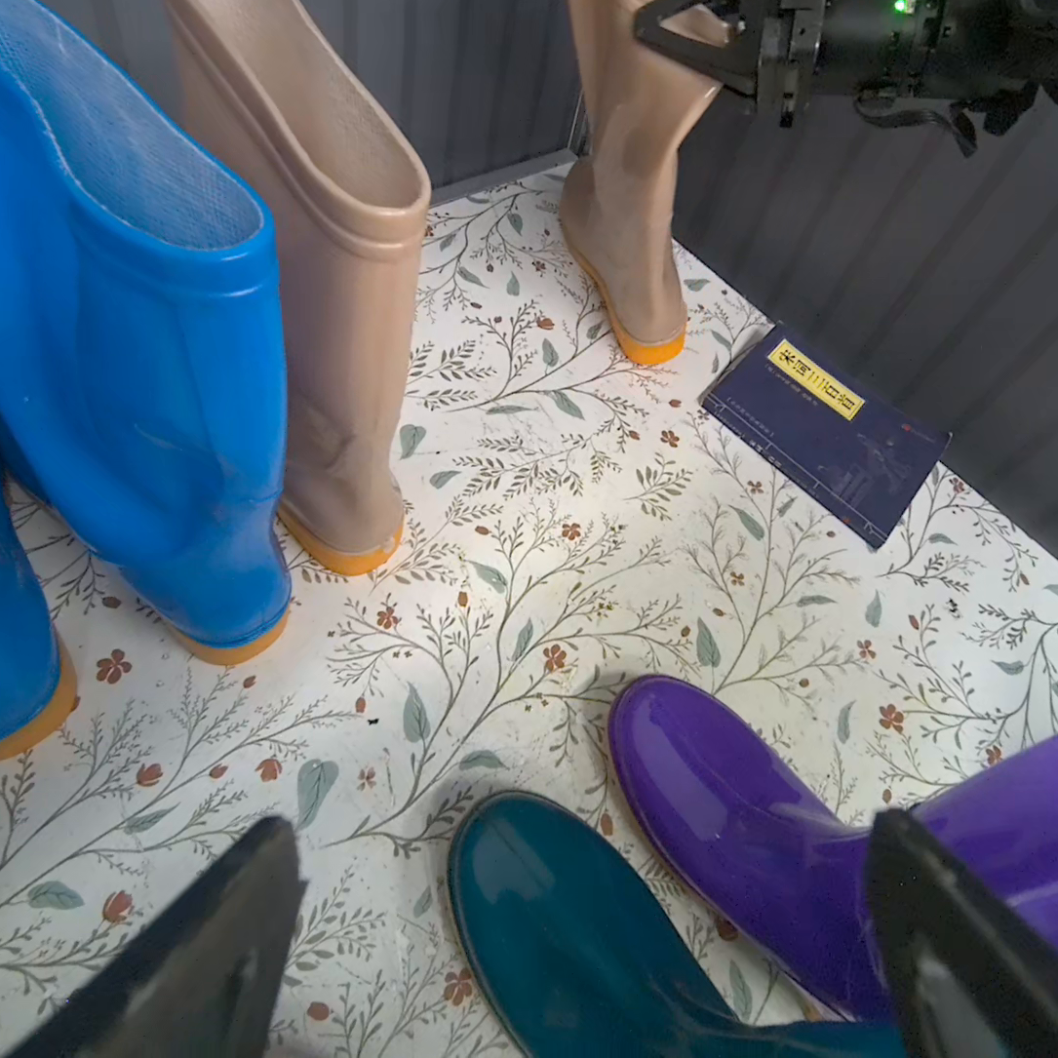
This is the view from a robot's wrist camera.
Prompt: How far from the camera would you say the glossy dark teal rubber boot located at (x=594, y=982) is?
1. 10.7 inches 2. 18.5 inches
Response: 1.

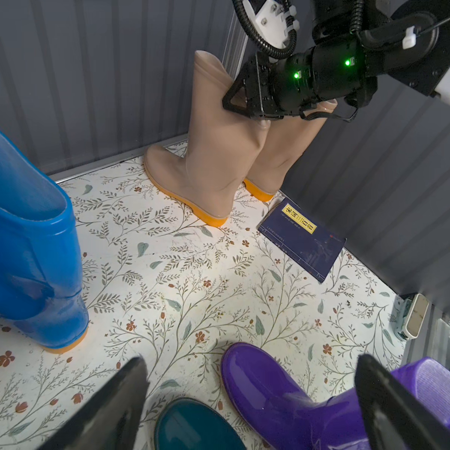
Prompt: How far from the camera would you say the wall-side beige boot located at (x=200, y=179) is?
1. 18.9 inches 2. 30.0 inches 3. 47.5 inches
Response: 1.

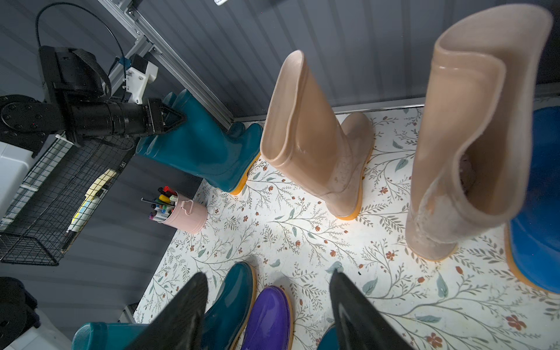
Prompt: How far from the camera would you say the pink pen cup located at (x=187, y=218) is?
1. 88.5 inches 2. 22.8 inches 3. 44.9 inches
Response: 2.

